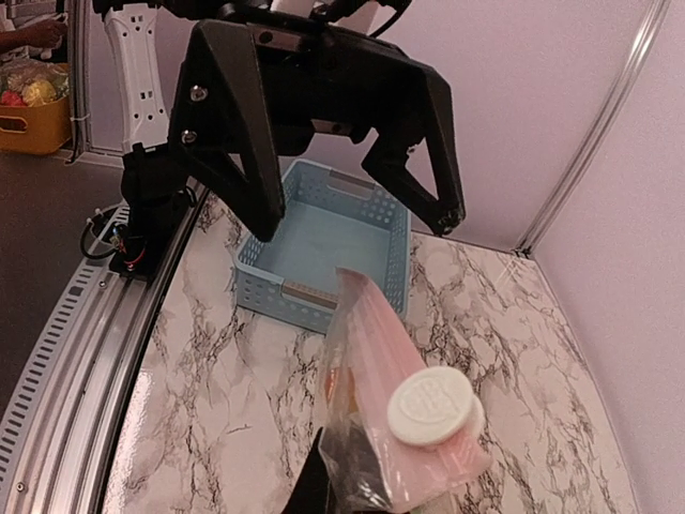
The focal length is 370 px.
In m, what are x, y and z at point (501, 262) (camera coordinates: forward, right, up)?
(0.708, 0.346, -0.018)

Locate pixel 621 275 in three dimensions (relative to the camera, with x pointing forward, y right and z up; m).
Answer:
(0.534, 0.528, -0.039)

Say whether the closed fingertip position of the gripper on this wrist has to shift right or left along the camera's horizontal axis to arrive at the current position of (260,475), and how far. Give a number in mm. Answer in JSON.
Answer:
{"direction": "left", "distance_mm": 72}

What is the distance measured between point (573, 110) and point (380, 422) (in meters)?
0.802

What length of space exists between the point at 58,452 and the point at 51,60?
119.7 centimetres

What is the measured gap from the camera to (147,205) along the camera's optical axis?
44.8cm

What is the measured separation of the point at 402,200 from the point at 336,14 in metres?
0.094

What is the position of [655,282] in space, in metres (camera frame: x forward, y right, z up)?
(0.457, 0.544, -0.047)

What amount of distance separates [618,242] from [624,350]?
20.3cm

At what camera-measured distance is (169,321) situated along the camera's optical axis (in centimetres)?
41.4

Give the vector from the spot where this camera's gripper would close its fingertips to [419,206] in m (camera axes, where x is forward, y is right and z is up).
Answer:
(0.071, 0.038, 0.074)

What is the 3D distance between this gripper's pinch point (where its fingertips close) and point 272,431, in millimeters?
298

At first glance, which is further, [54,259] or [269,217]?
[54,259]

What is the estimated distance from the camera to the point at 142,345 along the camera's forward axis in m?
0.381

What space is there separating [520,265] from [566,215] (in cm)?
16.1

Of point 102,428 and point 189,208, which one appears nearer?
point 102,428

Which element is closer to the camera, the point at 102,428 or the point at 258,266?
the point at 102,428

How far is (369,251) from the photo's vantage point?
2.001 ft

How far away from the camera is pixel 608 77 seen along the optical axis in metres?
0.557

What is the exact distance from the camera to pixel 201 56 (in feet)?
0.368

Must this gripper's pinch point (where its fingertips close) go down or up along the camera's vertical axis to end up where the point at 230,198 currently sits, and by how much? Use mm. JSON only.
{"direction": "up", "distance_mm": 72}

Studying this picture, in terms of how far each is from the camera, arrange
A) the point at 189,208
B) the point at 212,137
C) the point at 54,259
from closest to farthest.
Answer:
the point at 212,137
the point at 54,259
the point at 189,208

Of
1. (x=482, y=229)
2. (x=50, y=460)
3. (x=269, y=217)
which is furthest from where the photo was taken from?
(x=482, y=229)

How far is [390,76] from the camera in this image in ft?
0.529

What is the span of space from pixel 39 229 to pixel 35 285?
0.396 feet

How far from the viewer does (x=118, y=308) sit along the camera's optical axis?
0.403 meters

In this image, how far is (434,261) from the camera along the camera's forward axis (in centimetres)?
64.7
